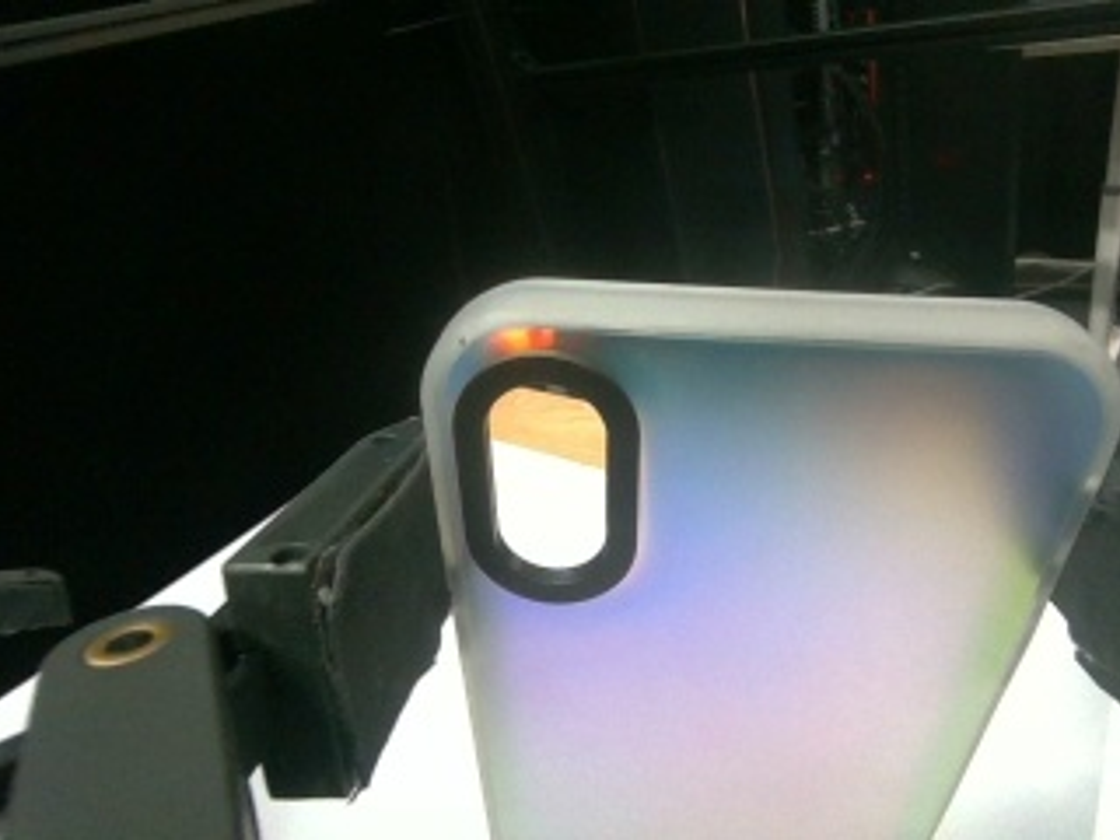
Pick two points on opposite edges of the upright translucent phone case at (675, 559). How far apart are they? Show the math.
Physical size ≈ 6.6 cm
Edges: (446, 559), (1065, 559)
Size in pixels = 1065 - 446 = 619 px
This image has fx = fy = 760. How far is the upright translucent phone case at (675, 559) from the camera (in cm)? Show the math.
Depth = focal length · physical size / size in pixels = 760 · 6.6 / 619 = 8.1 cm
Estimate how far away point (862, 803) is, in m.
0.10
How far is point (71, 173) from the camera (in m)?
0.93
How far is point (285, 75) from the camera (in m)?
1.15
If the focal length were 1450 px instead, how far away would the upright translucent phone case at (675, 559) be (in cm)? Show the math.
Depth = focal length · physical size / size in pixels = 1450 · 6.6 / 619 = 15.5 cm
